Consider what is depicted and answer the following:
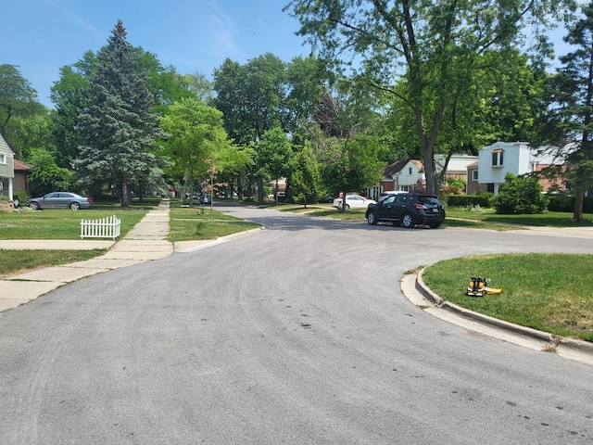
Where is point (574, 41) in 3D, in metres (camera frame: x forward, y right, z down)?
(25.61, 15.54, -10.11)

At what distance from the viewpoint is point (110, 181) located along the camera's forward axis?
129 ft

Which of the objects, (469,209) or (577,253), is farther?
(469,209)

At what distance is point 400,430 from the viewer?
351 centimetres

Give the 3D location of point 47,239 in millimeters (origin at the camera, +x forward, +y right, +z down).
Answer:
(15461, -8385, 578)

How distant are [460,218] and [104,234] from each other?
21.8m

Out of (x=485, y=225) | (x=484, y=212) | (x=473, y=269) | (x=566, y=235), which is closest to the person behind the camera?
(x=473, y=269)

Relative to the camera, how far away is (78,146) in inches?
1474

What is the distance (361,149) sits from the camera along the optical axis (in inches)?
1303

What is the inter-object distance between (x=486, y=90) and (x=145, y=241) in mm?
19077

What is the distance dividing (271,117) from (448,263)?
53.7 meters

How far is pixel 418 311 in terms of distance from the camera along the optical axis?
23.8 ft

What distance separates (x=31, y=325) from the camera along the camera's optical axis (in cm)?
620

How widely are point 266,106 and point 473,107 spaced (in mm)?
38541

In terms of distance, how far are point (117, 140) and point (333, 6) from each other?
2059 centimetres

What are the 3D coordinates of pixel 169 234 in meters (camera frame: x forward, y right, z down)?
(18.19, -5.05, 0.46)

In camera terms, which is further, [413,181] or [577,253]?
[413,181]

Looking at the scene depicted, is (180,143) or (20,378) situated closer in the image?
(20,378)

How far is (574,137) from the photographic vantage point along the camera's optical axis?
25.8 m

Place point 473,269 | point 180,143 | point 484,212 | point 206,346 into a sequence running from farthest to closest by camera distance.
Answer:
1. point 180,143
2. point 484,212
3. point 473,269
4. point 206,346

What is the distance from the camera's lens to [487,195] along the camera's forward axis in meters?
41.5

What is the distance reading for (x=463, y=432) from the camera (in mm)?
3500

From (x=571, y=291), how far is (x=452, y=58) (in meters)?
17.8
